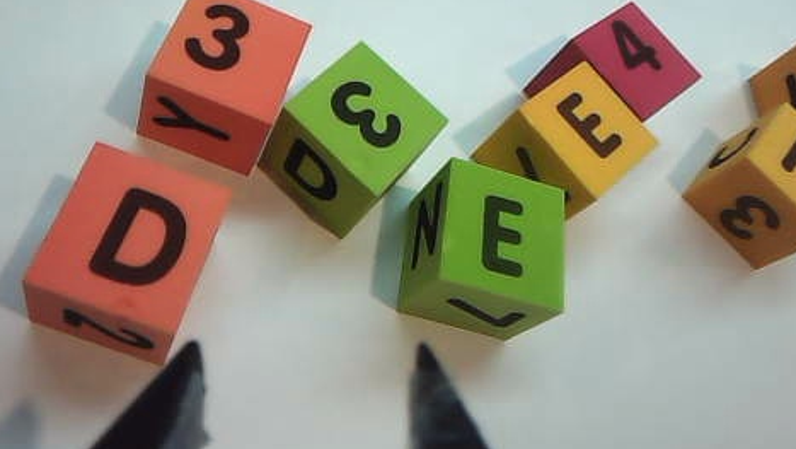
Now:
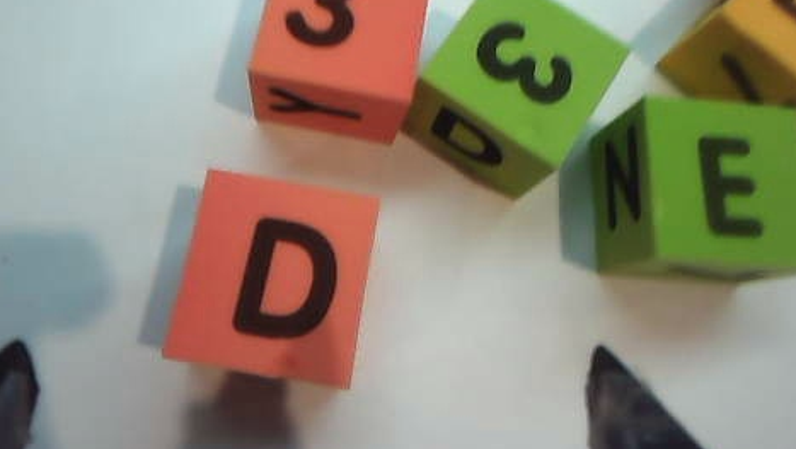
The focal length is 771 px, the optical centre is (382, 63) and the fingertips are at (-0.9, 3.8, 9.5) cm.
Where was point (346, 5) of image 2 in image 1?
[236, 43]
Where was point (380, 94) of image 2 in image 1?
[250, 113]
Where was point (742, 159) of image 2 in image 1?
[515, 216]
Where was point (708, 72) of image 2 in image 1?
[505, 159]
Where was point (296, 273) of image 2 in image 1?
[151, 235]
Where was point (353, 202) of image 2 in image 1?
[210, 191]
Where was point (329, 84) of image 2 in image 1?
[211, 97]
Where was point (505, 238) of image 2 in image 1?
[326, 267]
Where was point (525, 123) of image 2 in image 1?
[359, 158]
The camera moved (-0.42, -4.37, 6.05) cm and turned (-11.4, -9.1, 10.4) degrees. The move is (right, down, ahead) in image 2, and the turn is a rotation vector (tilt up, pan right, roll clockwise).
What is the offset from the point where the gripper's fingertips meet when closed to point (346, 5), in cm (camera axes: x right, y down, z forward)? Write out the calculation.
Match in image 1: (236, 43)
Lens distortion: small
Without the rotation = (236, 43) rotated by (11.4, 9.1, -10.4) degrees = (343, -95)
Parallax in y = -95 - 5 = -100 px
Pixels from centre = -95 - 63 = -158 px
Depth = (focal length * move down - pixels from centre * move ahead) / parallax = (771 * (-4.37) - (-158) * 6.05) / (-100) = (-3369.27 - (-955.9)) / (-100) = -2413.37 / (-100) = 24.1 cm
Right of the camera = (x - centre x) * depth / focal length = (346 - 382) * 24.1 / 771 = -1.1 cm
Down from the camera = (y - centre y) * depth / focal length = (5 - 63) * 24.1 / 771 = -1.8 cm
Offset = (right, down, depth) - fingertips = (-1.1, -1.8, 24.1) - (-0.9, 3.8, 9.5) = (-0.2, -5.6, 14.6) cm
Is that point where the fingertips would close? no
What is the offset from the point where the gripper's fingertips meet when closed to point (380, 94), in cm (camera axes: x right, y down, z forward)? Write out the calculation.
Match in image 1: (250, 113)
Lens distortion: small
Without the rotation = (250, 113) rotated by (11.4, 9.1, -10.4) degrees = (370, -28)
Parallax in y = -28 - 94 = -122 px
Pixels from centre = -28 - 63 = -91 px
Depth = (focal length * move down - pixels from centre * move ahead) / parallax = (771 * (-4.37) - (-91) * 6.05) / (-122) = (-3369.27 - (-550.55)) / (-122) = -2818.72 / (-122) = 23.1 cm
Right of the camera = (x - centre x) * depth / focal length = (380 - 382) * 23.1 / 771 = -0.1 cm
Down from the camera = (y - centre y) * depth / focal length = (94 - 63) * 23.1 / 771 = 0.9 cm
Offset = (right, down, depth) - fingertips = (-0.1, 0.9, 23.1) - (-0.9, 3.8, 9.5) = (0.8, -2.9, 13.6) cm
Is that point where the fingertips would close? no
